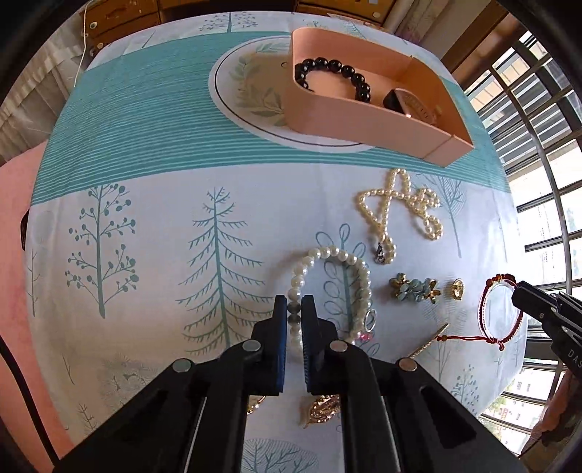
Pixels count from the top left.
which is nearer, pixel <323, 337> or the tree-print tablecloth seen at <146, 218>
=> pixel <323, 337>
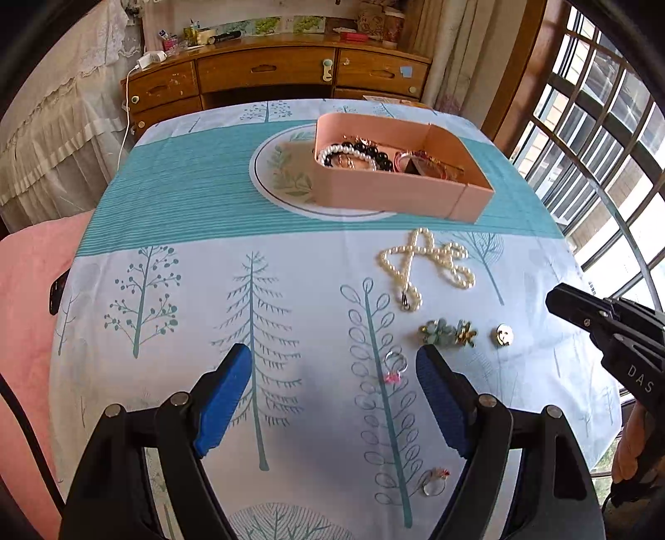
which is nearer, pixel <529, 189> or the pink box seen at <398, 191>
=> the pink box seen at <398, 191>
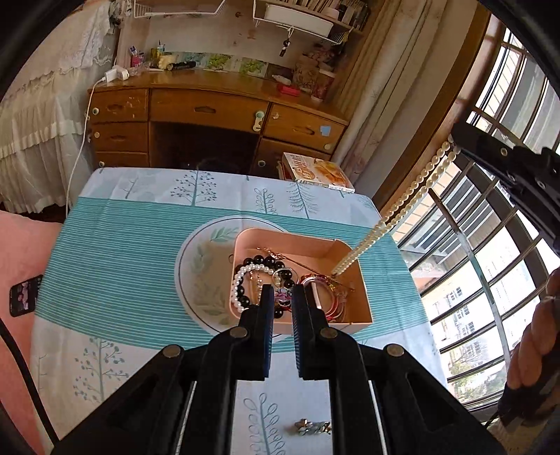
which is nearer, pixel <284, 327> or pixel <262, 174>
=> pixel <284, 327>
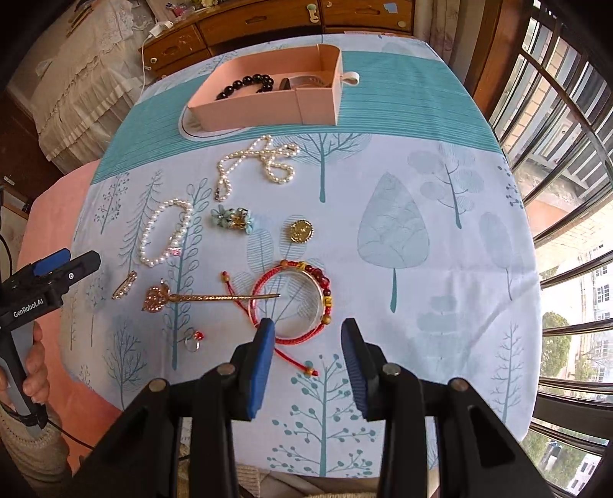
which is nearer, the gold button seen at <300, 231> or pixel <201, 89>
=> the gold button seen at <300, 231>
